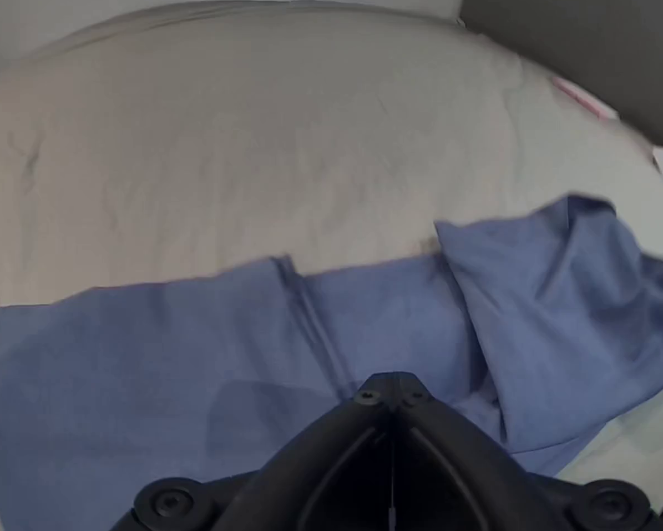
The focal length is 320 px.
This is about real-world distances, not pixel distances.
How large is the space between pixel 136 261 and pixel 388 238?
0.572ft

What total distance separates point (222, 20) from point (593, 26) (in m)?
1.05

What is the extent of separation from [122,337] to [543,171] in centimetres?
45.1

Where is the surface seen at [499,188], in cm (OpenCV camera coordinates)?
(16.9, -7.7, 28.1)

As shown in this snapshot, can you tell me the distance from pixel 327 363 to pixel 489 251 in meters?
0.13

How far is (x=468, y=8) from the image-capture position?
38.13 inches

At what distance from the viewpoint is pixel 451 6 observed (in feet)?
3.39

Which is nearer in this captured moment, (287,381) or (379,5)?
(287,381)

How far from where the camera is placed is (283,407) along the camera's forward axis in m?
0.14

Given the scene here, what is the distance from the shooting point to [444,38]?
74.1 centimetres

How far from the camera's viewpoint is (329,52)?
46.9cm

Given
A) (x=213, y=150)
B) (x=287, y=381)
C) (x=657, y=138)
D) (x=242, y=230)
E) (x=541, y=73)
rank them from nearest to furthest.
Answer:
(x=287, y=381), (x=242, y=230), (x=213, y=150), (x=657, y=138), (x=541, y=73)

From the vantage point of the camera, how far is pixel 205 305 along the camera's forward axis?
0.565ft

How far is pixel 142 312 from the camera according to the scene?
166 mm

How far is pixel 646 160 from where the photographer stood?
0.45 meters

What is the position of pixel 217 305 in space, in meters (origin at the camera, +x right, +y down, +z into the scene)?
(-0.064, 0.023, 0.172)

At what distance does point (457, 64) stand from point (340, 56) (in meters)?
0.29

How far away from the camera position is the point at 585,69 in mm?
610

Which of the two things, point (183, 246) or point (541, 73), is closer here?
point (183, 246)

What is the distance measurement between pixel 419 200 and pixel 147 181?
0.749 feet

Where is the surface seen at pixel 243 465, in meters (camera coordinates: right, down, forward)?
(-0.045, 0.093, 0.128)

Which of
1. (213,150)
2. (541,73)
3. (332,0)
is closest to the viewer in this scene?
(213,150)

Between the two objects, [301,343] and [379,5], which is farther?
[379,5]
